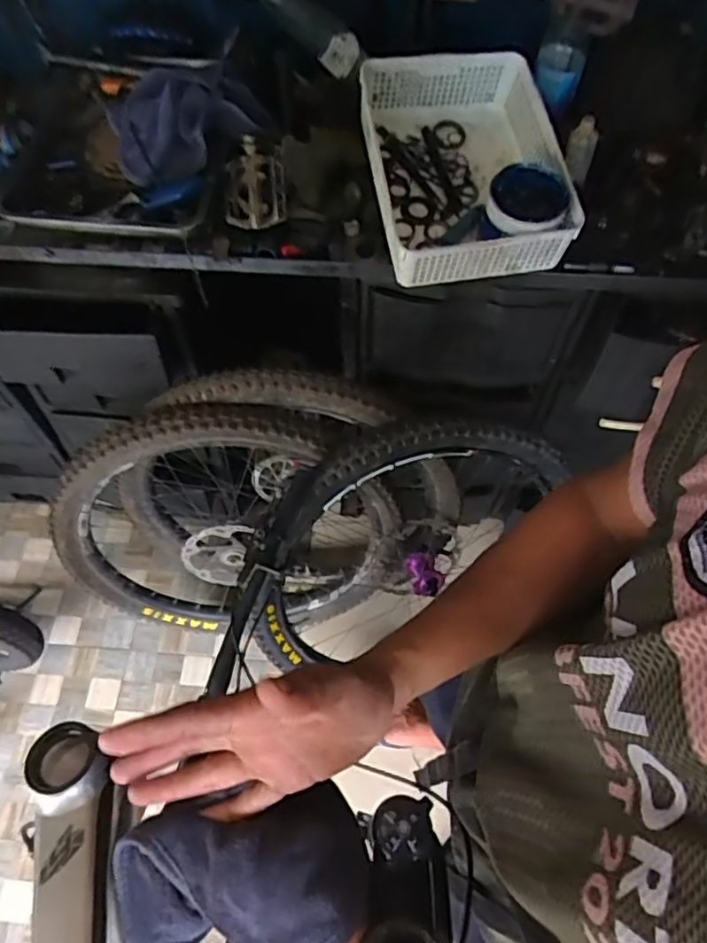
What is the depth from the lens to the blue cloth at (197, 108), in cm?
89.8
